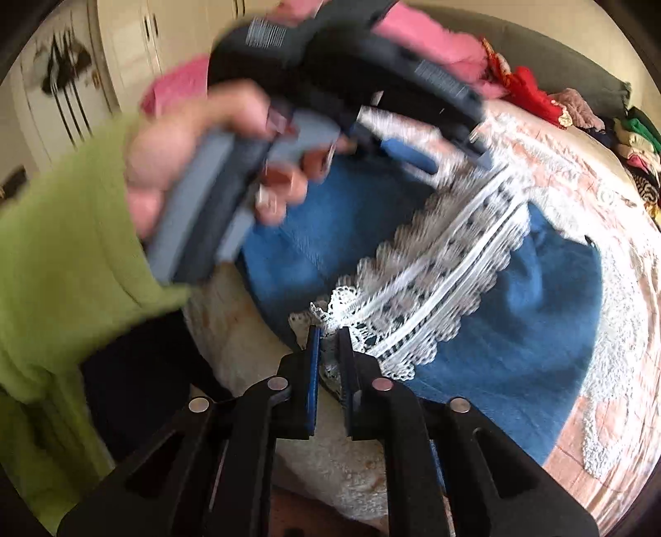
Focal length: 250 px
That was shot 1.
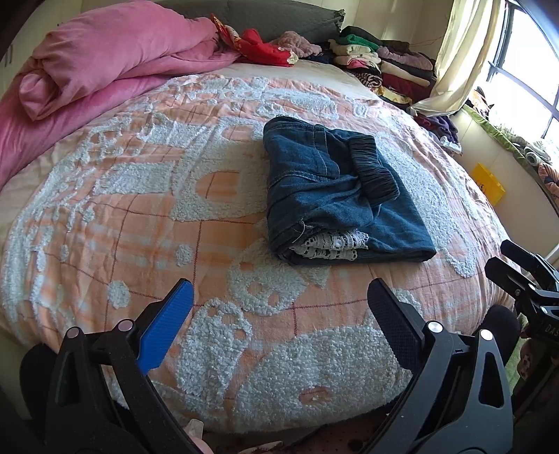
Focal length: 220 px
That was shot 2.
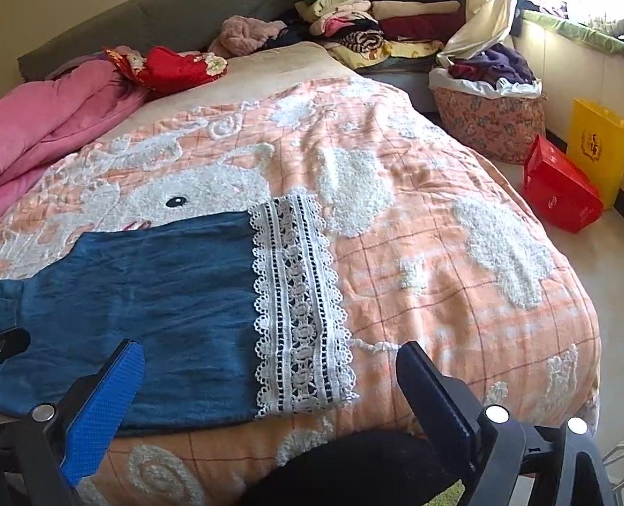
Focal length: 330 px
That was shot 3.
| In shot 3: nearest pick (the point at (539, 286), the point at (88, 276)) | the point at (539, 286) |
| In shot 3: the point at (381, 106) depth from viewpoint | 55.8cm |
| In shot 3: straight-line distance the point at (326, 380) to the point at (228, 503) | 13.6cm |
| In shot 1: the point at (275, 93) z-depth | 8.9cm |
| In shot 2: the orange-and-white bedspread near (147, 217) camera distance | 17.8cm |
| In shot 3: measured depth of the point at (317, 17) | 142.7cm |
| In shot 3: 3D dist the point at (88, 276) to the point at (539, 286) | 45.3cm |
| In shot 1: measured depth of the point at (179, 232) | 9.4cm |
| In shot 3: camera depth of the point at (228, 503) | 19.8cm |
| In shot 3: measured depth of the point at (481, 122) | 120.5cm |
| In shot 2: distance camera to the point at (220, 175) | 23.3cm |
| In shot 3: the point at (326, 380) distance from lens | 19.8cm |
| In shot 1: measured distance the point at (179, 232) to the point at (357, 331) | 10.4cm |
